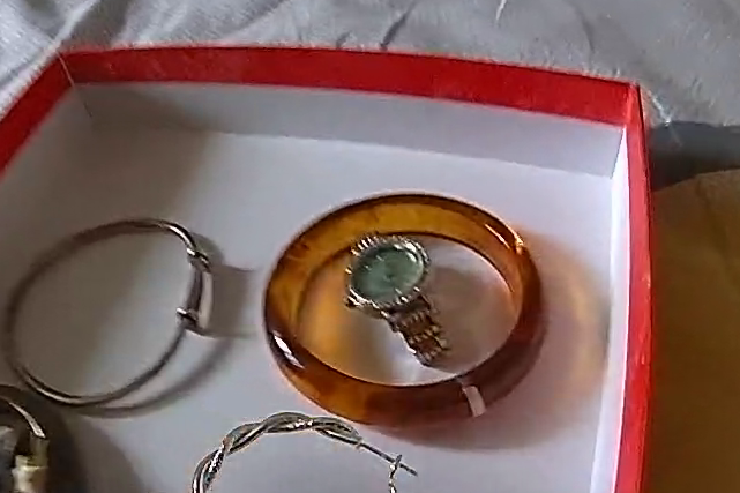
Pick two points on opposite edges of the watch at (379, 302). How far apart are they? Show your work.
Real span ≈ 2.0 cm
Edge pixels: (351, 308), (426, 293)
Span in the image = √((426 − 351)² + (308 − 293)²) = 76 px
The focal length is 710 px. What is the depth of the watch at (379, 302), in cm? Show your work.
Depth = focal length × real span ÷ span in the image = 710 × 2.0 ÷ 76 = 18.7 cm
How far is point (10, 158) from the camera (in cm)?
23.2
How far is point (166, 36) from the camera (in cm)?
30.0
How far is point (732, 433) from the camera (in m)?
0.150
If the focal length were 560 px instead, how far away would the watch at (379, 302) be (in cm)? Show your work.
Depth = focal length × real span ÷ span in the image = 560 × 2.0 ÷ 76 = 14.7 cm
